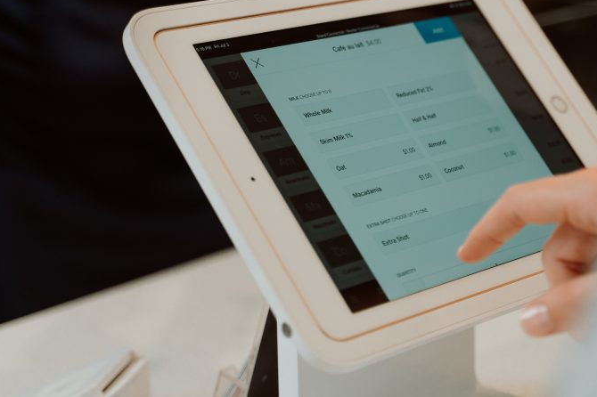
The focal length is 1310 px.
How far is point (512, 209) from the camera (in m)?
0.528
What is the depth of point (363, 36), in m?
0.649
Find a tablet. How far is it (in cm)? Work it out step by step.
Position in the image: (369, 145)
Edges: (127, 51), (547, 230)
Span in the image = √((547 - 127)² + (230 - 51)²) = 457 px
Physical span ≈ 21.4 cm
Depth = focal length × physical span / span in the image = 1310 × 21.4 / 457 = 61.3 cm
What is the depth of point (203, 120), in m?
0.594
